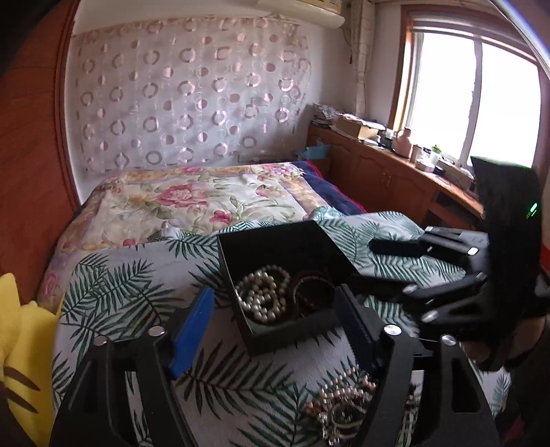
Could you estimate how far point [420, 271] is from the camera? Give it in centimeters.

29.8 centimeters

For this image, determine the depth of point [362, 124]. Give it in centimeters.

146.5 centimeters

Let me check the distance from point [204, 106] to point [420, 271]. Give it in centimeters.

195.5 centimeters

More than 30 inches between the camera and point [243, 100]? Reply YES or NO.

YES

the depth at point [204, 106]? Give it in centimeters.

156.4 centimeters

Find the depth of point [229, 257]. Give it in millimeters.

244 millimeters

